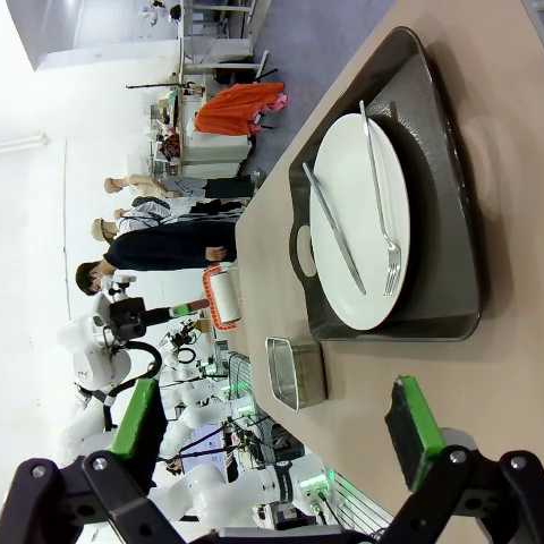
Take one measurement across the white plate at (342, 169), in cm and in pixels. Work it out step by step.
Real span ≈ 25.2 cm
Edges: (360, 116), (360, 329)
Span in pixels = 329 − 116 = 213 px
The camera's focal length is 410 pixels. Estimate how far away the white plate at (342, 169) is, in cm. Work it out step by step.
Distance from the camera = focal length × real span ÷ span in pixels = 410 × 25.2 ÷ 213 = 48.5 cm
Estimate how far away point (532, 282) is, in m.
0.266
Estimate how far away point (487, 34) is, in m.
0.262
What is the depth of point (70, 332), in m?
0.846
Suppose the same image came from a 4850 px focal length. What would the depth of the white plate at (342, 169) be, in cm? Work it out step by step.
Distance from the camera = focal length × real span ÷ span in pixels = 4850 × 25.2 ÷ 213 = 573.8 cm
